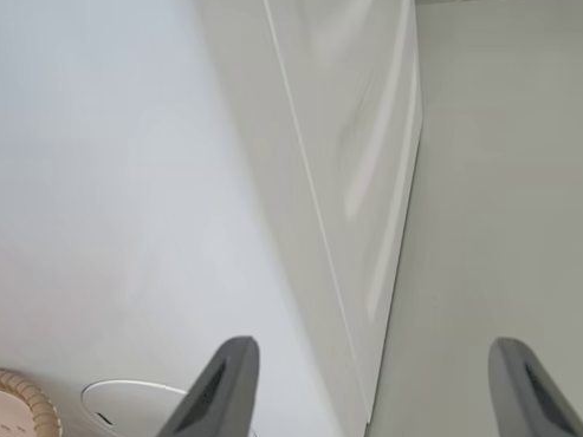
Weighing the round white cap located at 124,411 against the surface at 114,278 for camera distance, the nearer is the surface at 114,278.
Weighing the surface at 471,199 against the surface at 92,328 for camera distance, the nearer is the surface at 92,328.
Weighing the surface at 0,307 against the surface at 507,197 for camera distance, the nearer is the surface at 0,307.
Weighing the surface at 164,26 against the surface at 309,431 for camera distance, the nearer is the surface at 164,26.
The round white cap located at 124,411 and the surface at 92,328 sit about 3.5 inches from each other.
